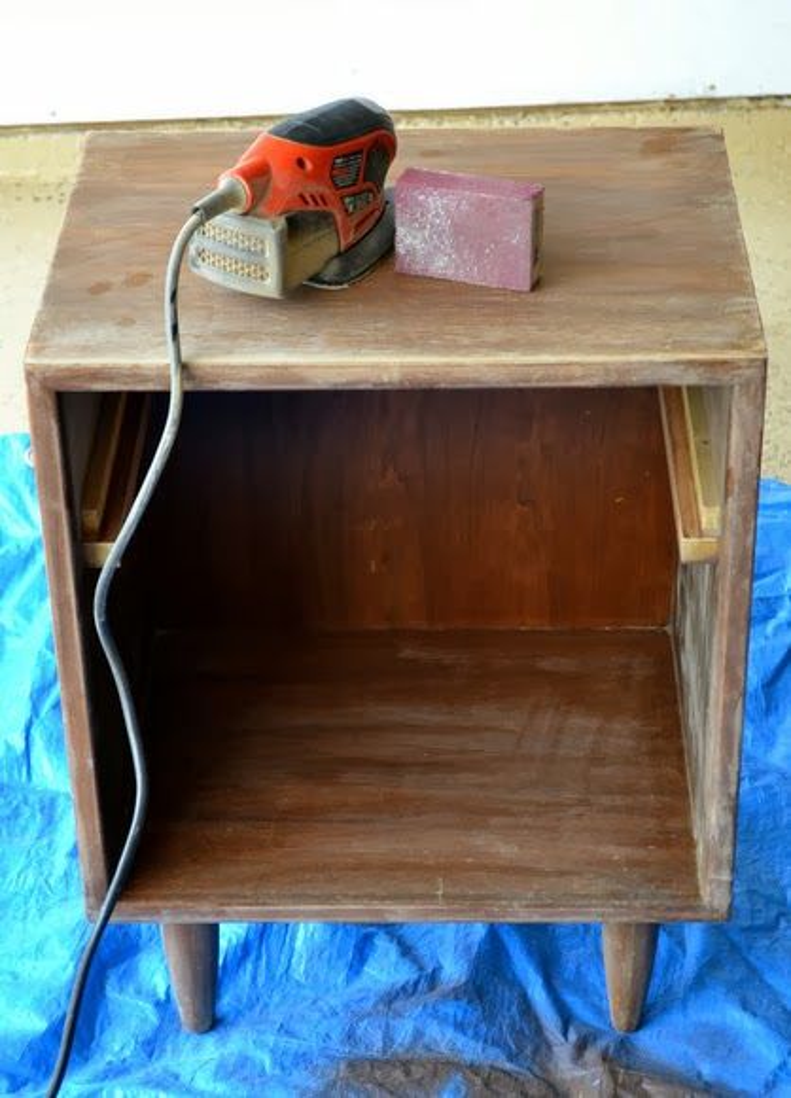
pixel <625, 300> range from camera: 1.86 meters
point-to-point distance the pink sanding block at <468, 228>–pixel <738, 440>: 0.22 meters
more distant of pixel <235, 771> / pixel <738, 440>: Pixel <235, 771>
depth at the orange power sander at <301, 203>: 1.84 meters
